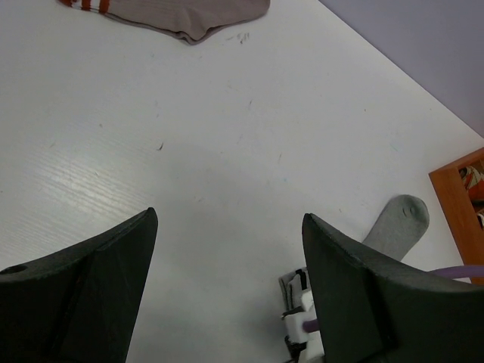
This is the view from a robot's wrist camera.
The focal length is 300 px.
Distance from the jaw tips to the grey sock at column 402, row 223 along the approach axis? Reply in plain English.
Projected onto the approach axis, the distance from the fingertips to the grey sock at column 402, row 223 comes to 184 mm.
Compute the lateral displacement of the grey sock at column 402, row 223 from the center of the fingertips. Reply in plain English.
The sideways correction needed to align the end effector with the grey sock at column 402, row 223 is 275 mm right.
